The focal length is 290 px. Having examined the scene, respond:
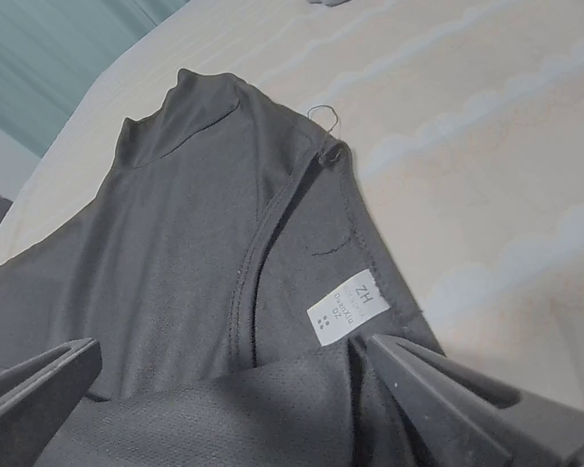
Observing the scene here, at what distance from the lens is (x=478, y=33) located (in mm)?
159

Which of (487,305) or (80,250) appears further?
(80,250)

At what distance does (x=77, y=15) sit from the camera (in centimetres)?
105.1

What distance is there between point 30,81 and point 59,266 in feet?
6.835

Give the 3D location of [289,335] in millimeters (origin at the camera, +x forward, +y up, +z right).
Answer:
(128, -45, 0)

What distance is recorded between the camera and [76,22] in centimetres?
108.2

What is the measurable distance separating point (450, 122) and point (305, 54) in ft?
0.519

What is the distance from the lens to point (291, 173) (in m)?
0.168

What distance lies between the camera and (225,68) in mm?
310

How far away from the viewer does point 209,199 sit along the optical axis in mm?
194

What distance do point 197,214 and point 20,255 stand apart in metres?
0.373

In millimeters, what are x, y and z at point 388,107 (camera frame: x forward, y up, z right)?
(168, 73, 60)

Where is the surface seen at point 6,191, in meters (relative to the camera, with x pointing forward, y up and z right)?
(1.633, 0.275, -2.233)

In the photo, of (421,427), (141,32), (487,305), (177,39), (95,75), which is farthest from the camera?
(95,75)

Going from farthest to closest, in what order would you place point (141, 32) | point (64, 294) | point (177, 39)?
point (141, 32)
point (177, 39)
point (64, 294)

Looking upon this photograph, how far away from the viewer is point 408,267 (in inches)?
4.84

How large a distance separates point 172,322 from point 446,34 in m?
0.258

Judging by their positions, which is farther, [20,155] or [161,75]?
[20,155]

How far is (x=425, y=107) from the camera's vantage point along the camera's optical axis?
0.155m

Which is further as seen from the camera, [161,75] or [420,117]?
[161,75]

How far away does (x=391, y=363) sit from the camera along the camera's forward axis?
0.284 ft

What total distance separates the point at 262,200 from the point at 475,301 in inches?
4.51

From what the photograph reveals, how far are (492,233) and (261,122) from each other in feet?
0.491
